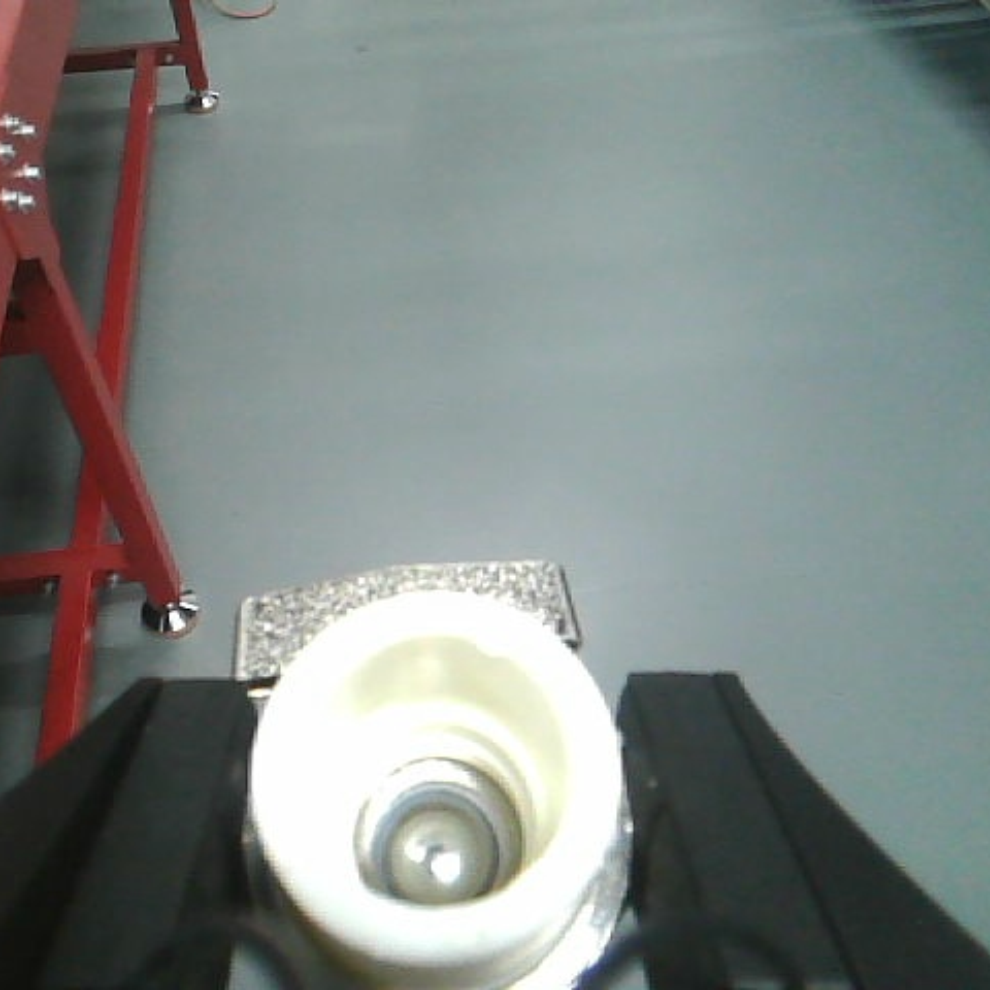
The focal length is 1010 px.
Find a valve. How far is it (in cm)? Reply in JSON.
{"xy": [434, 793], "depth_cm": 13.8}
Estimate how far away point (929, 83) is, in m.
2.209
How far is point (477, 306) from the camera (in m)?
1.800
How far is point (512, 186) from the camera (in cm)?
201.3
